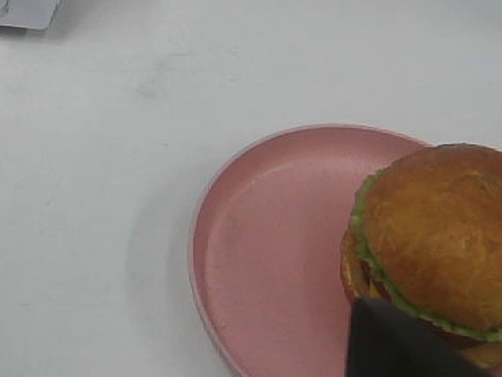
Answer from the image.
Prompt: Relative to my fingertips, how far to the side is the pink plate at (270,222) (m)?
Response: right 0.075 m

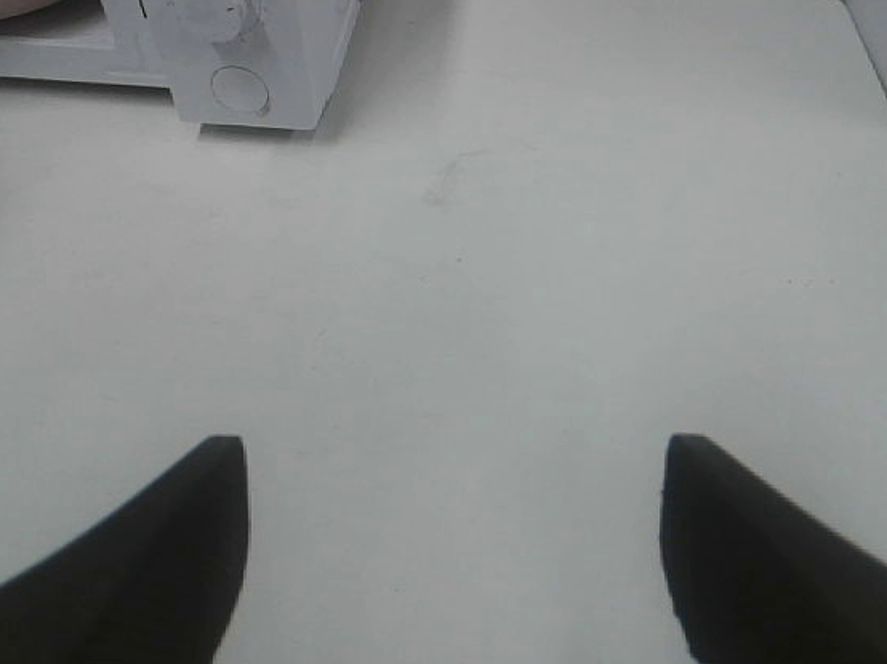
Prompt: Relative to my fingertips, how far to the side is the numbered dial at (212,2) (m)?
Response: left 0.126 m

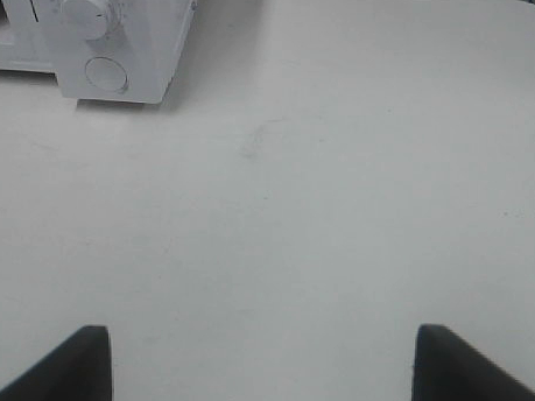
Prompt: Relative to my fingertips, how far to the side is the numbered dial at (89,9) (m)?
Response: left 0.123 m

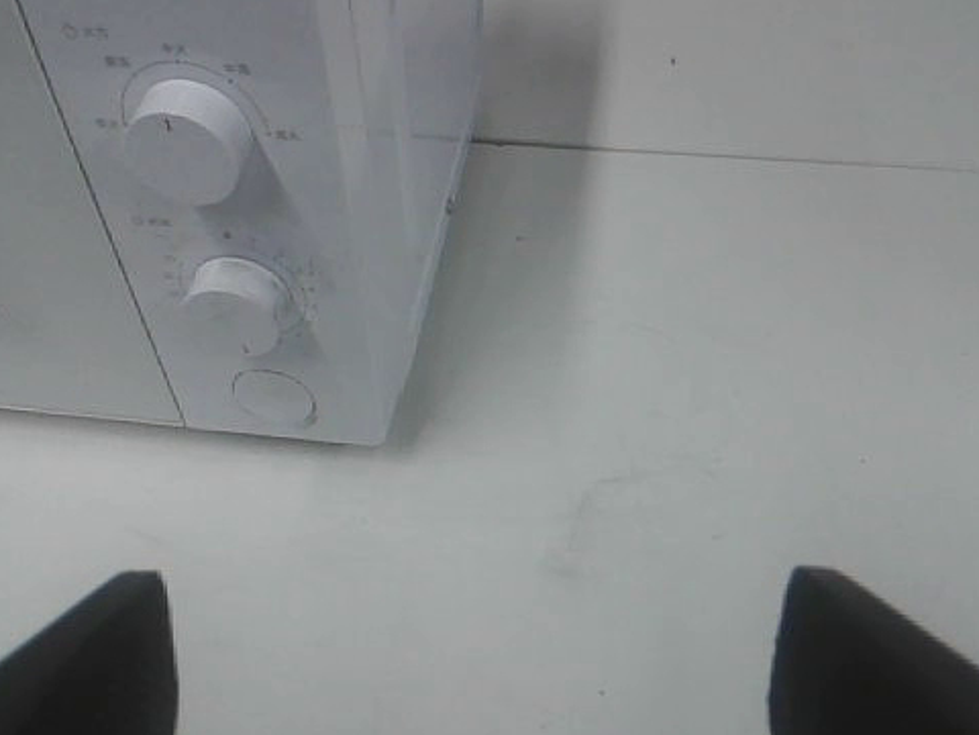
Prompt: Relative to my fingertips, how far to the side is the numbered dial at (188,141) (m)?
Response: left 0.081 m

